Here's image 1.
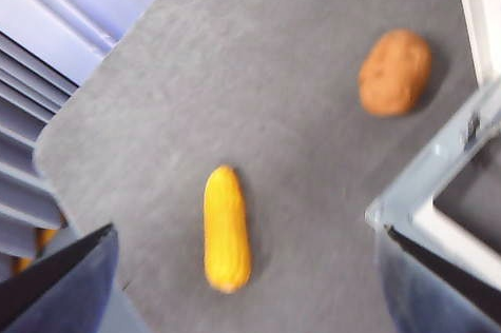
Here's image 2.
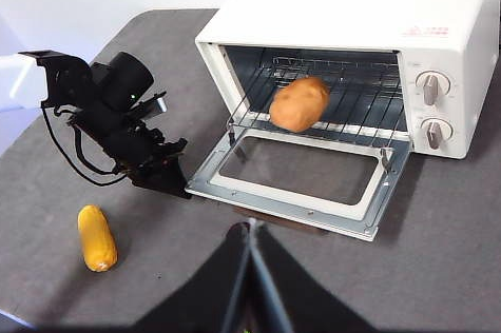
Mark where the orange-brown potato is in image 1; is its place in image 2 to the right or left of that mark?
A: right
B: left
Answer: B
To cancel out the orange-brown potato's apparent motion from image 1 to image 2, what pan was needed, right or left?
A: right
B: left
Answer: B
